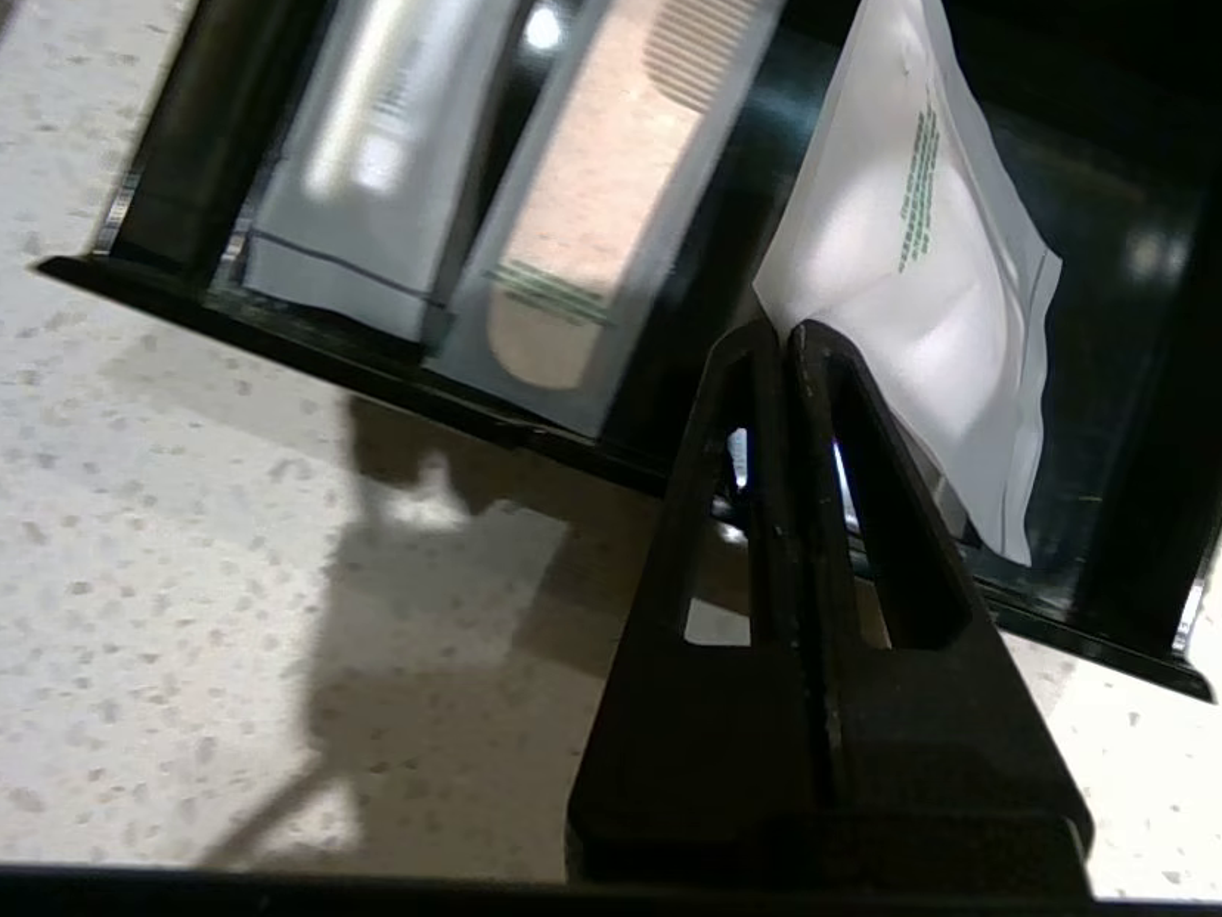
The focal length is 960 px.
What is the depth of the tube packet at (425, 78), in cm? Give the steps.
Actual size ≈ 3.6 cm
Edges: (322, 48), (490, 97)
Apparent size = √((490 - 322)² + (97 - 48)²) = 175 px
Distance = focal length · actual size / apparent size = 960 · 3.6 / 175 = 19.7 cm
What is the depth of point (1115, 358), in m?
0.205
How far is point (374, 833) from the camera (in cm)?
19.9
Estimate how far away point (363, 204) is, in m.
0.194
